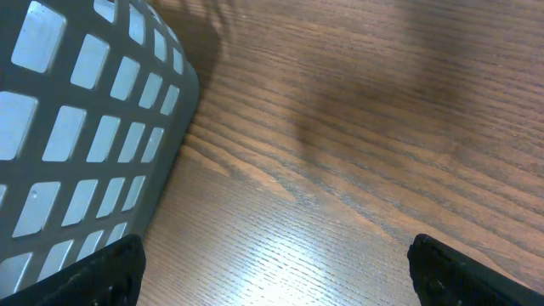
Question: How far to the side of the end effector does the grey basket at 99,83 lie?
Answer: Left: 3.2 inches

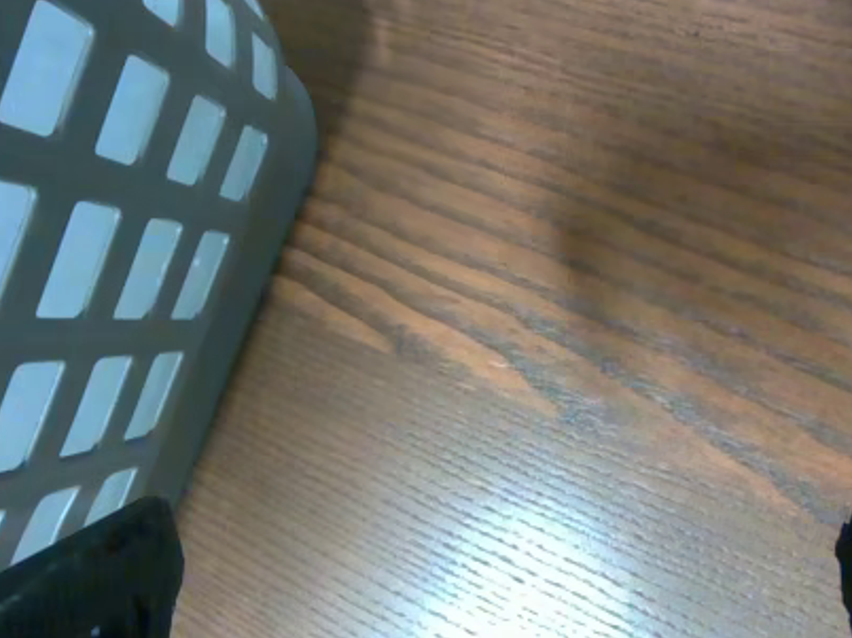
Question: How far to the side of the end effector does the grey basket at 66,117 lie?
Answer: Left: 3.2 inches

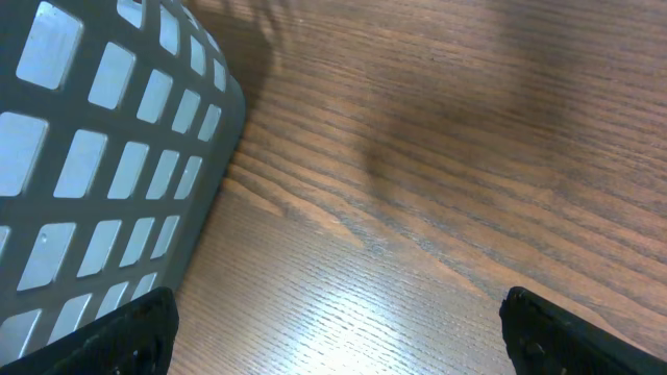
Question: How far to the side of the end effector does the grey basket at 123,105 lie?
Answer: Left: 3.0 inches

